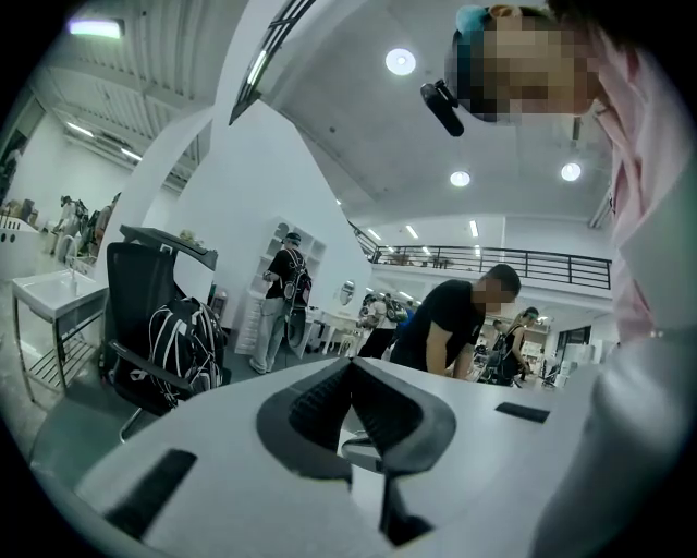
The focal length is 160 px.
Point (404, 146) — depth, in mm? 4025 millimetres
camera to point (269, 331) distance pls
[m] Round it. 1.57 metres
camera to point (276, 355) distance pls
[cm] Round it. 206 centimetres
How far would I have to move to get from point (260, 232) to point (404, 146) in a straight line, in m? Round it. 4.80 metres
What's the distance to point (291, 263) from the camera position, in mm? 1579 millimetres
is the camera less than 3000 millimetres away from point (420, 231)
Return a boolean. false
